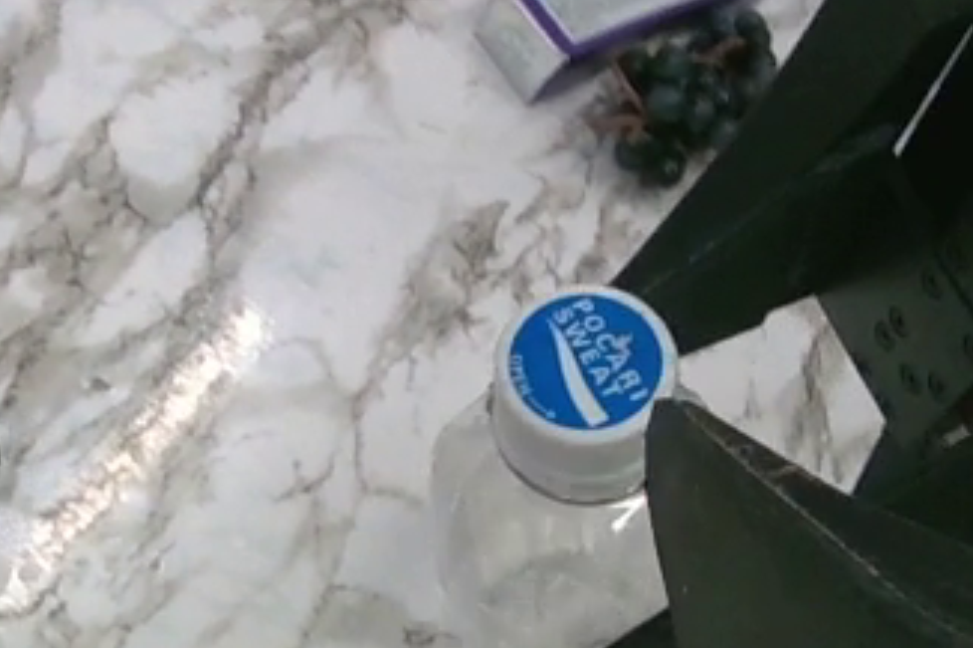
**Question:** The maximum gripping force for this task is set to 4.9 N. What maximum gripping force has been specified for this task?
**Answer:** 4.9 N

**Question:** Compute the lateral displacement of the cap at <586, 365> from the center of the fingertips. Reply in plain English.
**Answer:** Around 1.7 inches right.

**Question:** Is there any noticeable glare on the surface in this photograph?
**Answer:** Yes, a bright streak of reflected light is visible on the left side of the surface.

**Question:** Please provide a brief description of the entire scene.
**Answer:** A clear bottle with a white and blue cap stands on a white marble-patterned surface, beside the dark jaws of a gripper. A bunch of dark grapes and part of a box with purple edging are visible near the top of the view.

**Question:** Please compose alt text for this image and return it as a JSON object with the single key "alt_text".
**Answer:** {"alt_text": "Dark gripper jaws beside a capped clear bottle on a marble-patterned surface, with dark grapes and a box in the background."}

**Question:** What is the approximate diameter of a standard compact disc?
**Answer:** A standard compact disc is approximately 12 centimetres in diameter.

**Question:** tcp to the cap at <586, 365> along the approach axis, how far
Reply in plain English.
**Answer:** It's 1.2 inches.

